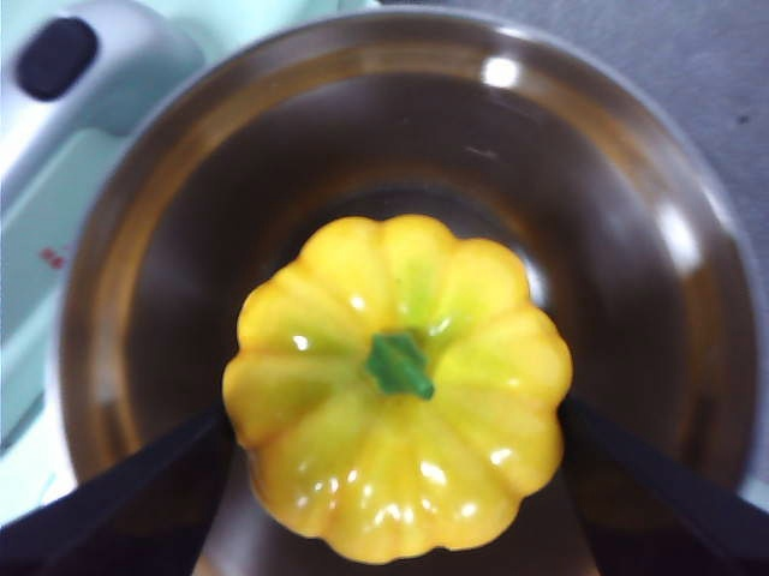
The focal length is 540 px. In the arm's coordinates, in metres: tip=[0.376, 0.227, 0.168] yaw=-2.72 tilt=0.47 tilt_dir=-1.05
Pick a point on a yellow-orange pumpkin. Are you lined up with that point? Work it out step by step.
Yellow-orange pumpkin: pixel (397, 384)
Going straight down, the gripper lands at: (398, 416)
Error right in the picture ≈ 0.000 m
Error up in the picture ≈ 0.009 m
Picture right, in the arm's axes = (cos(yaw), sin(yaw)) = (cos(-2.72), sin(-2.72)) = (-0.912, -0.409)
Picture up, in the arm's axes = (-sin(yaw), cos(yaw)) = (0.409, -0.912)
Move = error right · picture right + error up · picture up = 0.000 · (-0.912, -0.409) + 0.009 · (0.409, -0.912) = (0.004, -0.008) m
Target = tip + move = (0.376, 0.227) + (0.004, -0.008) = (0.380, 0.219) m
Distance to move = √(0.004² + (-0.008)²) = 0.009 m
Lined up (within 0.02 m)? 0.009 < 0.02, so yes
